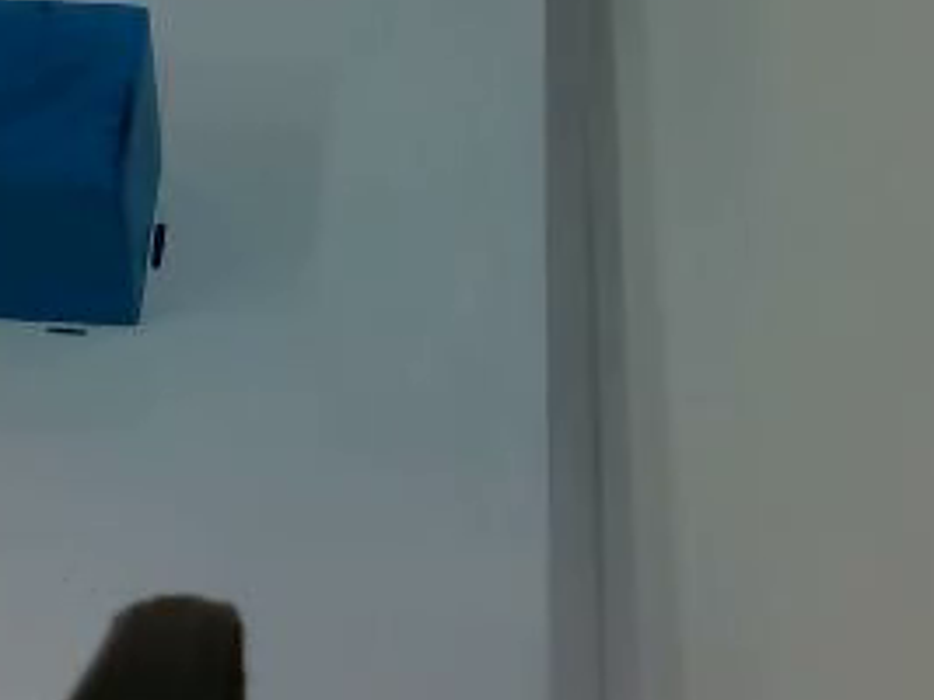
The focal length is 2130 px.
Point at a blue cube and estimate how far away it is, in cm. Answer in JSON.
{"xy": [19, 145], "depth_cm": 42.9}
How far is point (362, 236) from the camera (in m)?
0.48
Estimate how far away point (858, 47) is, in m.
0.52
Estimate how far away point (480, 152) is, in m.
0.49
